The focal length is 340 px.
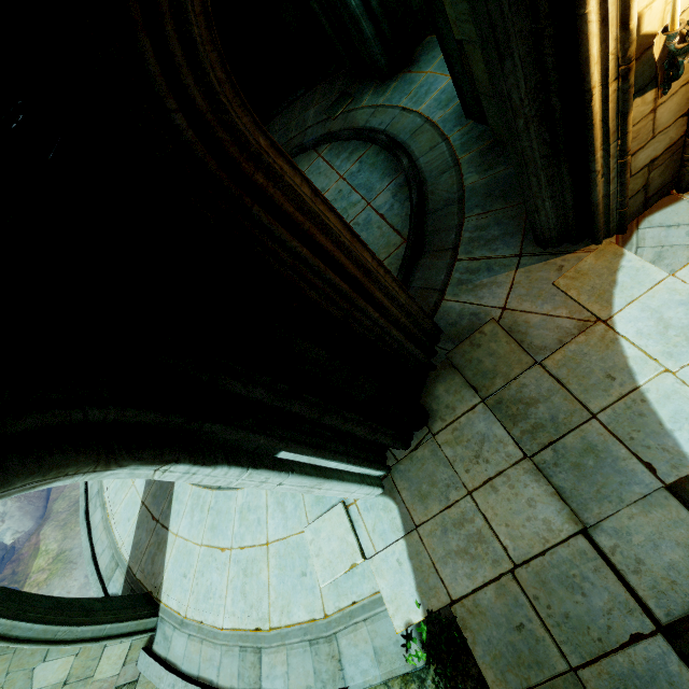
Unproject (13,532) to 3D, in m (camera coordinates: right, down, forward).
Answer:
(-29.86, 16.95, 31.08)

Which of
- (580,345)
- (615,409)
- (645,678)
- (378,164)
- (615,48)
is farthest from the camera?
(378,164)

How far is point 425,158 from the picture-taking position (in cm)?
677

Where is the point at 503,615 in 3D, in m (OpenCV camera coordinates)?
(1.58, 2.70, 3.44)

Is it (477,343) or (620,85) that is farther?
(477,343)

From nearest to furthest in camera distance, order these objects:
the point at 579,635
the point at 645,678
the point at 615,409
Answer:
the point at 645,678 < the point at 579,635 < the point at 615,409

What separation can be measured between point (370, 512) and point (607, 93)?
16.6 feet

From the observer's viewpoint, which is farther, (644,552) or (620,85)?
(644,552)

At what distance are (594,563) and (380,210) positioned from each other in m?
6.35

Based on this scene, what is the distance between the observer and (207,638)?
5414mm

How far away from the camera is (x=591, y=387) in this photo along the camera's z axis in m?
3.74

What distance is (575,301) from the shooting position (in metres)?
4.20

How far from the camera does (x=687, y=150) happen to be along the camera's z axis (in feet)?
11.6

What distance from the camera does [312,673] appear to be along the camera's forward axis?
431 centimetres

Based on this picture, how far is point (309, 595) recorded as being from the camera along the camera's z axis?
186 inches

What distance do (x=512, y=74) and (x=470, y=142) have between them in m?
3.78

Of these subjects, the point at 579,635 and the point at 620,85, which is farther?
the point at 579,635

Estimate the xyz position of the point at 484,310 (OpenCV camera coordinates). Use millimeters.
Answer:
(1974, -476, 4840)

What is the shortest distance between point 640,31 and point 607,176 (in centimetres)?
123

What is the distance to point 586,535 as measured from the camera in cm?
338

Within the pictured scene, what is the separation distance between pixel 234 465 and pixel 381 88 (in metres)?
9.73

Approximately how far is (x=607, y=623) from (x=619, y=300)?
3187 mm

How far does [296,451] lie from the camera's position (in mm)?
3322
